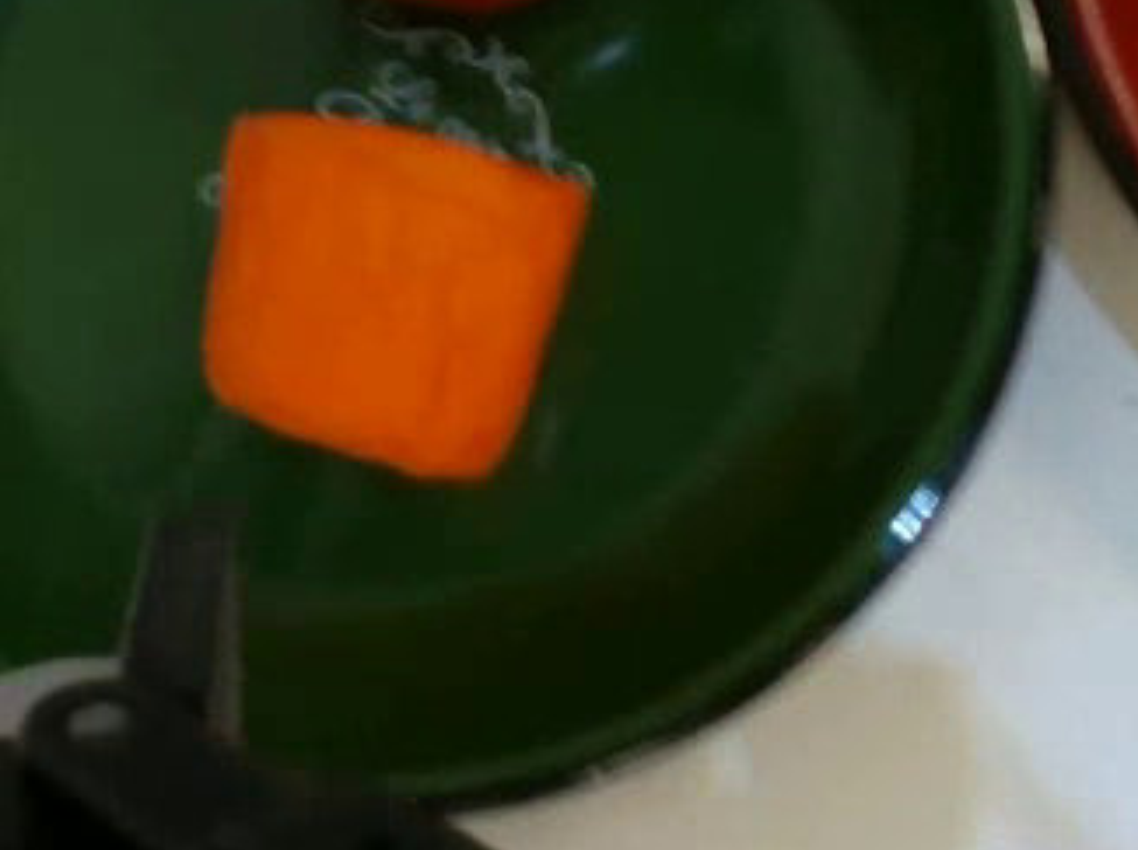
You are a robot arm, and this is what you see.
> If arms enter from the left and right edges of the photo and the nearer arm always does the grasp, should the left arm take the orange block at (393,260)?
yes
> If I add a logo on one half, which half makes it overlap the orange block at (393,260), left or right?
left
